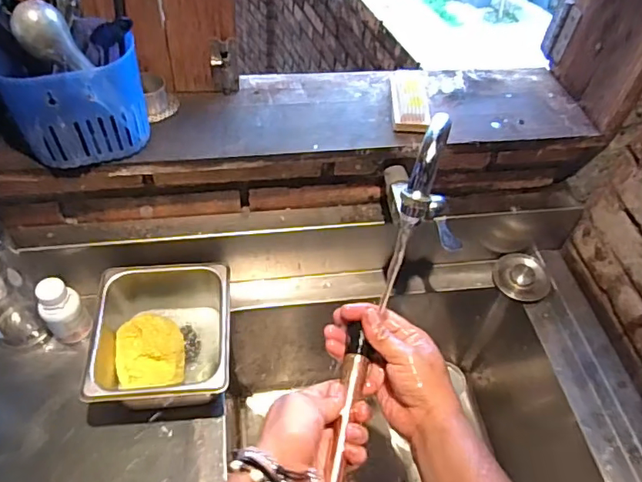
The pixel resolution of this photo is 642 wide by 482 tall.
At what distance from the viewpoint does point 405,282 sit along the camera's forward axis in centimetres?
79.3

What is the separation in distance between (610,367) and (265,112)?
56.8 centimetres

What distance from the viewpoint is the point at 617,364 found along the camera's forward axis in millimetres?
699

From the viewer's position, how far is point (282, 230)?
2.347ft

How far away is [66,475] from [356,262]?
45.3 cm

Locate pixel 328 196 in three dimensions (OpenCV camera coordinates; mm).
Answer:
(10, -61, 715)

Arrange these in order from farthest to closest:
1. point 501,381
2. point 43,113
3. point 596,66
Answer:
point 501,381 > point 596,66 > point 43,113

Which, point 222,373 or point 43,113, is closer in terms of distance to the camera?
point 43,113

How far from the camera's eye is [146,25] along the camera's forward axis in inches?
23.37

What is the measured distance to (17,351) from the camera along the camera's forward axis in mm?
687

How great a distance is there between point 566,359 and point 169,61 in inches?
25.81

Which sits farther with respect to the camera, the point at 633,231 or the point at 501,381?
the point at 501,381

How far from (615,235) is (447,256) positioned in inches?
8.96

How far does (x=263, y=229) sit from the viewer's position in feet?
2.320

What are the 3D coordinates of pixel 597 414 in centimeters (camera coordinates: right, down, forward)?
(35.7, 22.4, 67.1)

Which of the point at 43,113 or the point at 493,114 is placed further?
the point at 493,114

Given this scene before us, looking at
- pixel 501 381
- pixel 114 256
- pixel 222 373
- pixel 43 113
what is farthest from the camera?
pixel 501 381

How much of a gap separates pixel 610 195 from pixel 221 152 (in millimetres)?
532

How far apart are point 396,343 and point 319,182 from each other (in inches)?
10.76

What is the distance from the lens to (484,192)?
2.492 feet

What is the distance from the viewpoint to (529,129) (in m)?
0.660

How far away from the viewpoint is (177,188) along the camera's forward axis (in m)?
0.666

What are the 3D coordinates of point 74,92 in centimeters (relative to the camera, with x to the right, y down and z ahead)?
(-23.8, -14.3, 50.1)
